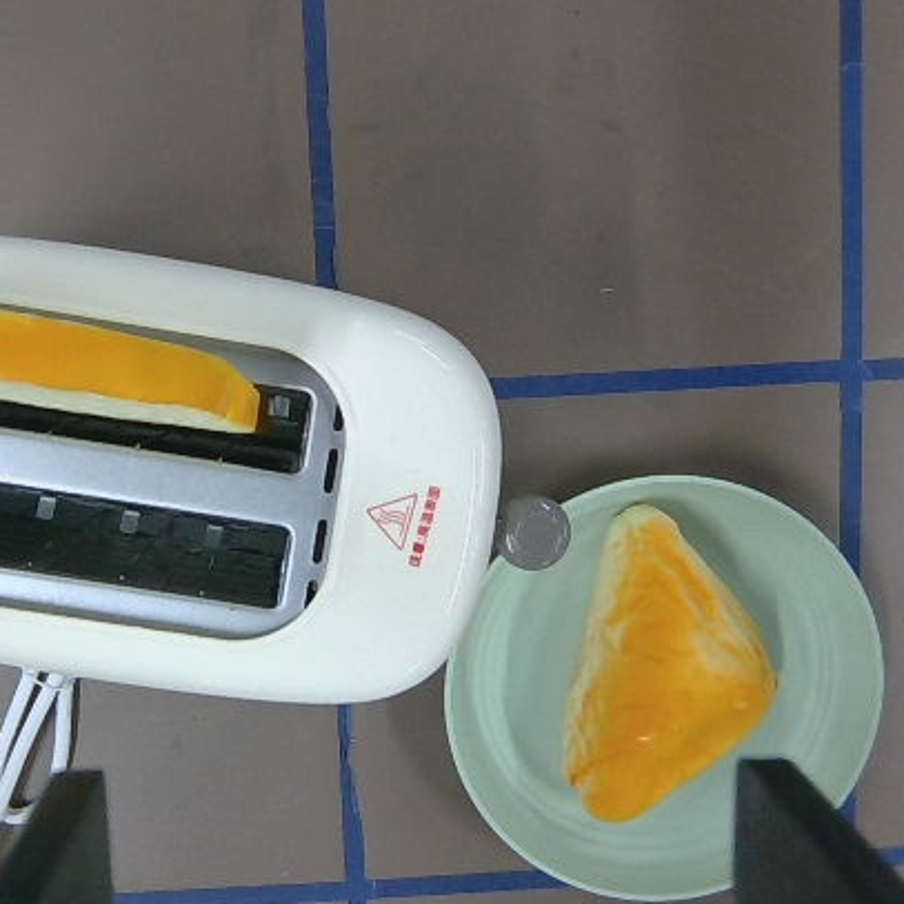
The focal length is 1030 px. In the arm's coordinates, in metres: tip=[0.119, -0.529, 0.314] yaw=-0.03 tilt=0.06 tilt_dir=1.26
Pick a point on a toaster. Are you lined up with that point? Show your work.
Toaster: pixel (296, 558)
Going straight down, the gripper lands at: (370, 581)
Gap right in the image ≈ -0.022 m
Gap up in the image ≈ 0.006 m
Image right, in the arm's axes = (cos(yaw), sin(yaw)) = (cos(-0.03), sin(-0.03)) = (1.000, -0.030)
Image up, in the arm's axes = (-sin(yaw), cos(yaw)) = (0.030, 1.000)
Move = gap right × image right + gap up × image up = -0.022 × (1.000, -0.030) + 0.006 × (0.030, 1.000) = (-0.022, 0.007) m
Target = tip + move = (0.119, -0.529) + (-0.022, 0.007) = (0.097, -0.522) m
Distance to move = √((-0.022)² + 0.007²) = 0.023 m
Lined up (within 0.02 m)? 0.023 ≥ 0.02, so no
